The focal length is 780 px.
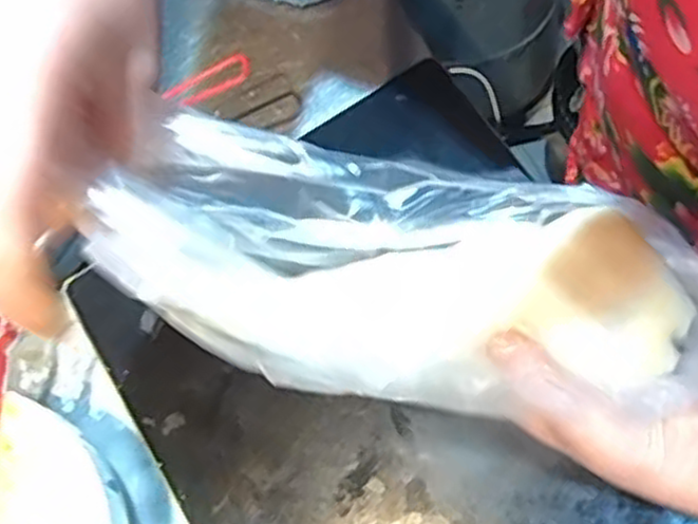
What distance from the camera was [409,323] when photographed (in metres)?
0.327

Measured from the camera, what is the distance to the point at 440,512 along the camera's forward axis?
18.06 inches

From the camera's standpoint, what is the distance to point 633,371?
11.67 inches

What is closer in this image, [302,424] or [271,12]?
[302,424]

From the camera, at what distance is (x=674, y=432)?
322mm

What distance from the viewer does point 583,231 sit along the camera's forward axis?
30.2 centimetres

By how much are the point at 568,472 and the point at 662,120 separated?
8.43 inches

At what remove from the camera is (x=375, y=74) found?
1.968ft

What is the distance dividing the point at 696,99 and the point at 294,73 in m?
0.395

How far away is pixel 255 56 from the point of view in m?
0.634

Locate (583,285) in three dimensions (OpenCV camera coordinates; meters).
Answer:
(0.093, 0.009, 0.296)

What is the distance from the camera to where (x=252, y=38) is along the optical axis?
640mm

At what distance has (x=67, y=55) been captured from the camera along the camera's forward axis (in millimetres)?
231

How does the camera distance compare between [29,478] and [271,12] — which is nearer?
[29,478]

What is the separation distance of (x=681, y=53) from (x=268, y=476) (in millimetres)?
349

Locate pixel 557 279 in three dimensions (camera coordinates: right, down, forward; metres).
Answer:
(0.083, 0.007, 0.300)

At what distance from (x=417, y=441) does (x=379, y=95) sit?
24.7 cm

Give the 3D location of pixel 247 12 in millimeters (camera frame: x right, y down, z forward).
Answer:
(-72, -194, 648)

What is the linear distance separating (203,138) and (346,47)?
35.4cm
